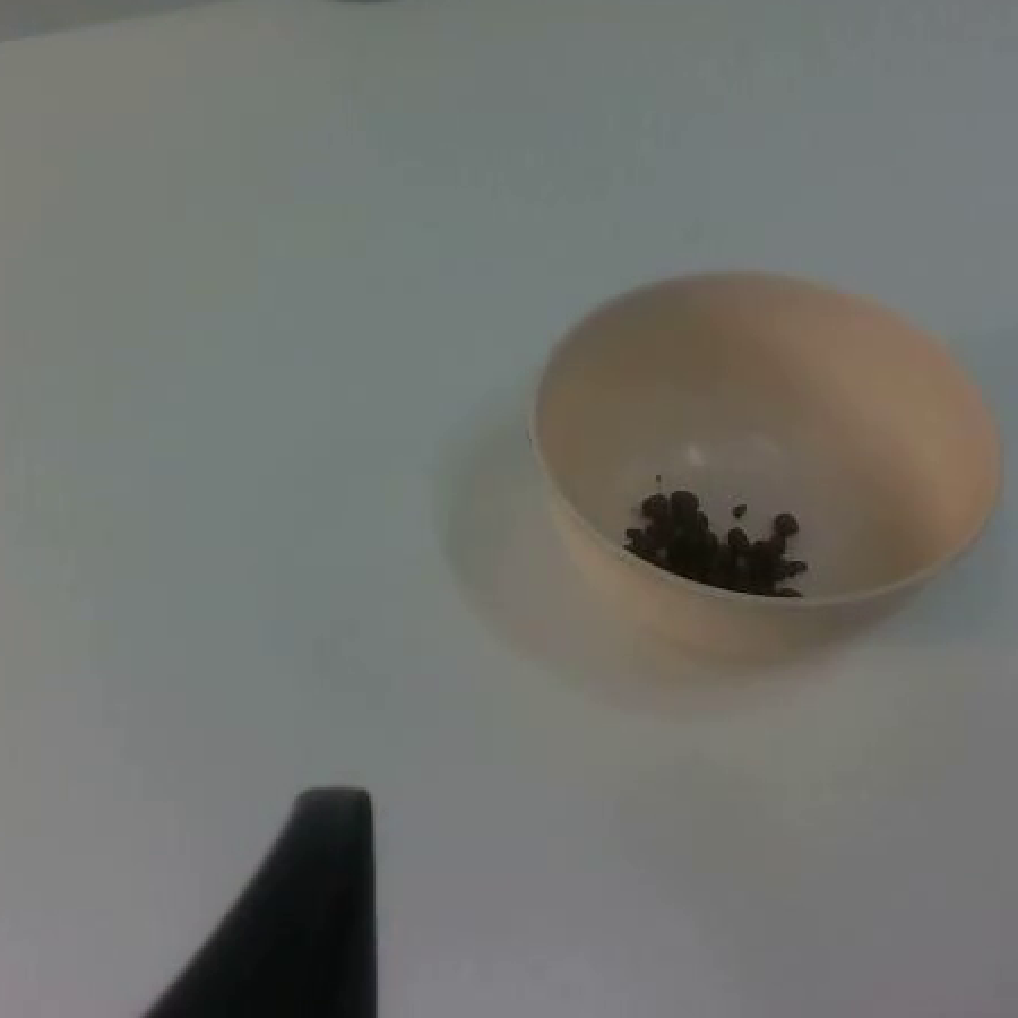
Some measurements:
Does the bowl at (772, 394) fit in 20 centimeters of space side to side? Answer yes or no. Yes
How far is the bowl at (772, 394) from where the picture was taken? Maybe 52.2 centimeters.
